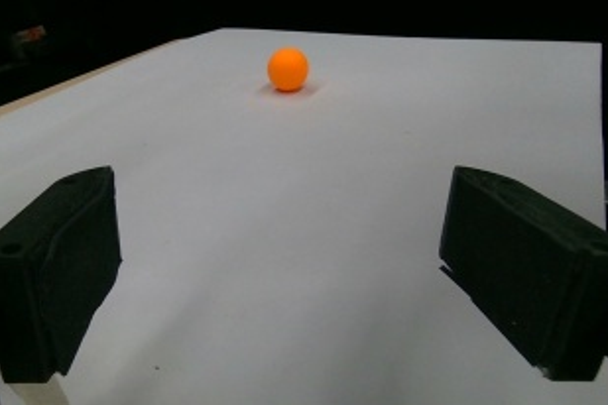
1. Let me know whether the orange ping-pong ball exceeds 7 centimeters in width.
Nope
